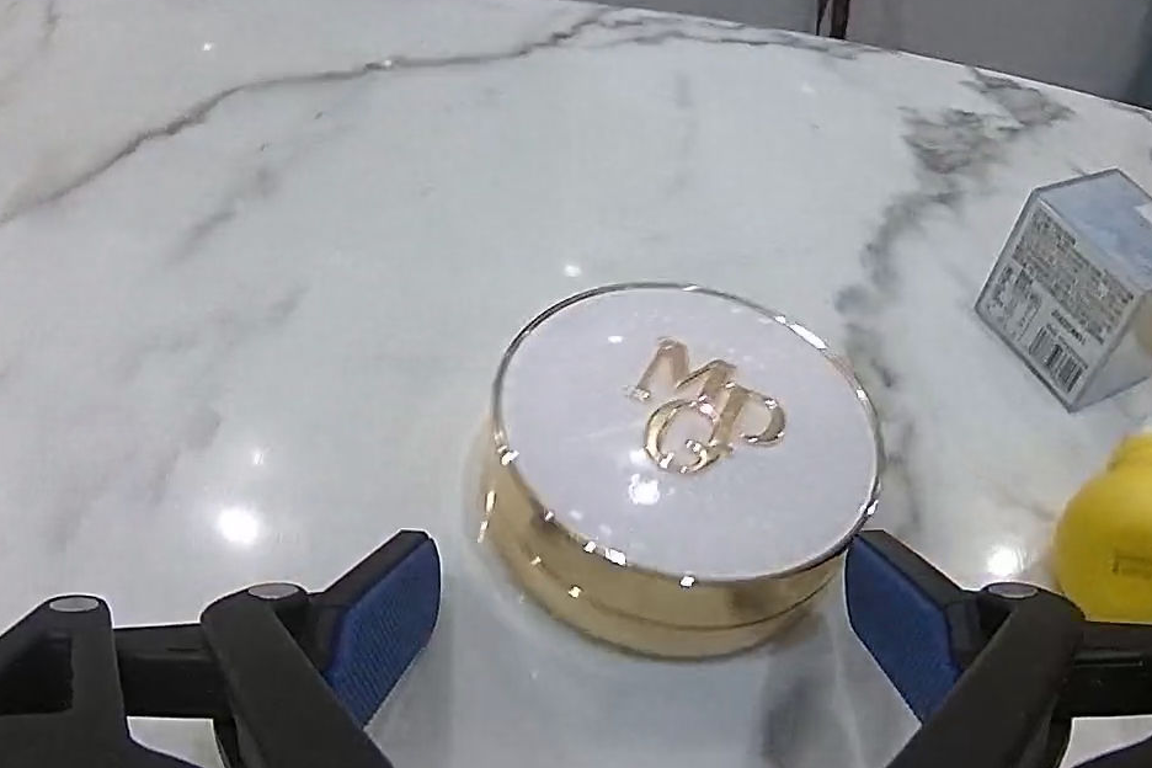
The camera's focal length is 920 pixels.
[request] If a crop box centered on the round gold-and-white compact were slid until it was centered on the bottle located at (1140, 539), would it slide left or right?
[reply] right
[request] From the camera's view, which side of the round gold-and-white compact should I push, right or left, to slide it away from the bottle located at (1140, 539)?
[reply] right
